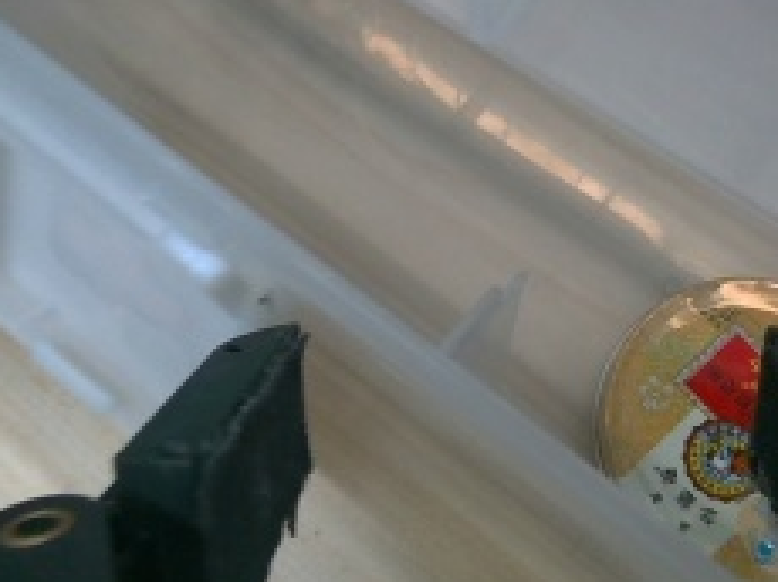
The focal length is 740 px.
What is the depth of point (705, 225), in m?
0.207
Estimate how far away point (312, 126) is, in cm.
21.5
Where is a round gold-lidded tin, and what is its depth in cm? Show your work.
Pixel: (684, 373)
Opposite edges: (694, 541), (764, 283)
Apparent size = √((764 - 694)² + (541 - 283)²) = 267 px
True size ≈ 6.1 cm
Distance = focal length × true size / apparent size = 740 × 6.1 / 267 = 16.9 cm
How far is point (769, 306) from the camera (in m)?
0.169
